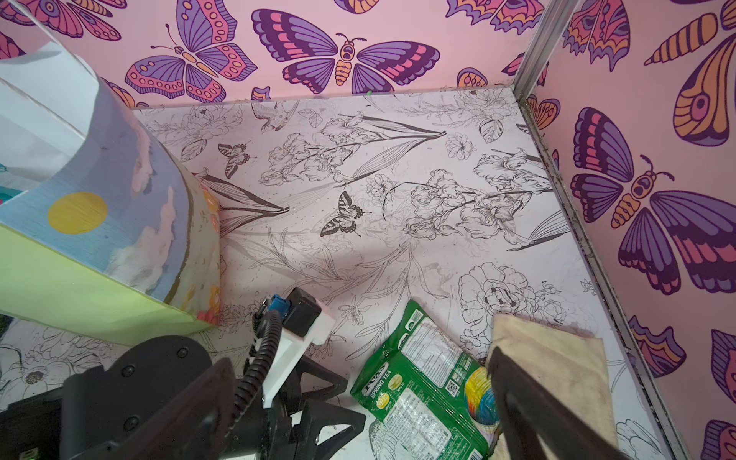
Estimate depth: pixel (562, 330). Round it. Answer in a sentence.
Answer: I'd estimate 32 cm.
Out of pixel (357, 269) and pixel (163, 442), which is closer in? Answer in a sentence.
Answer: Pixel (163, 442) is the nearer one.
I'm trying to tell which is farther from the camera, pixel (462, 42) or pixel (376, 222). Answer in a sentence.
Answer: It would be pixel (462, 42).
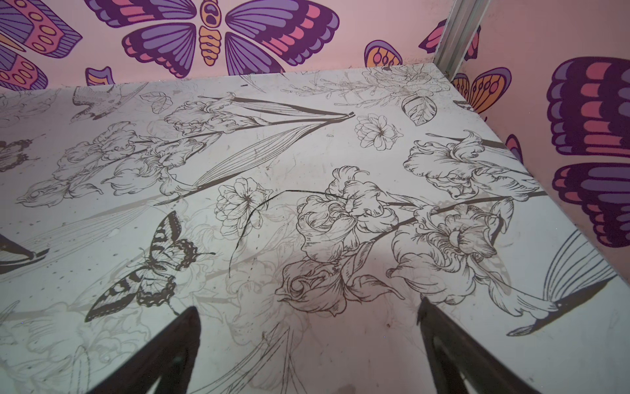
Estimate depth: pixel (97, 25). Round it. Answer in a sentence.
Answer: I'd estimate 33 cm.
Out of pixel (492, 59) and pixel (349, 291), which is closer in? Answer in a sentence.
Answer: Pixel (349, 291) is the nearer one.
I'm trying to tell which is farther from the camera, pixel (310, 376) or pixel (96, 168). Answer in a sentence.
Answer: It would be pixel (96, 168).
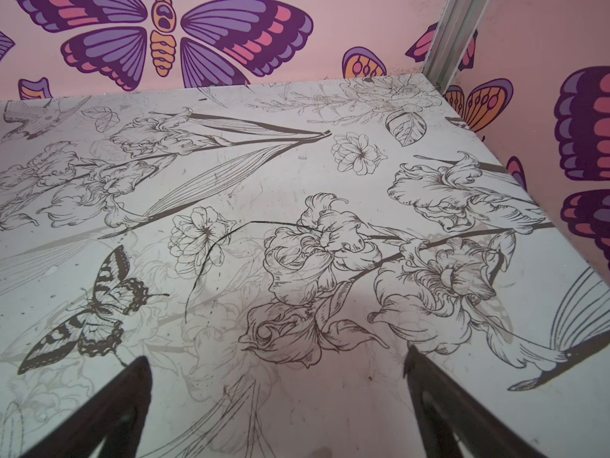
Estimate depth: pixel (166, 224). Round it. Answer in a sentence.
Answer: I'd estimate 21 cm.
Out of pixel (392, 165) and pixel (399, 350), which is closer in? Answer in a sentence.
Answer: Pixel (399, 350) is the nearer one.
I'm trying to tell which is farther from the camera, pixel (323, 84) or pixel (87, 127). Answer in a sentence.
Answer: It would be pixel (323, 84).
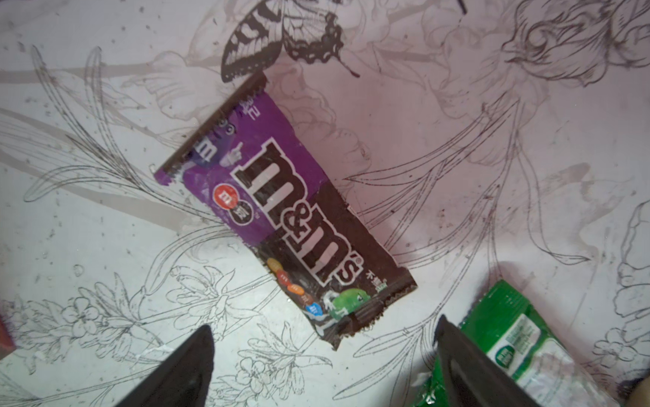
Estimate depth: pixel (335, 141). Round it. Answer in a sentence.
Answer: I'd estimate 13 cm.
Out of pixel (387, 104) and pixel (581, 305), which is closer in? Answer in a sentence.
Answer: Pixel (387, 104) is the nearer one.
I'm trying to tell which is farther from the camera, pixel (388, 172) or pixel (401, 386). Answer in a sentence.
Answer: It would be pixel (401, 386).
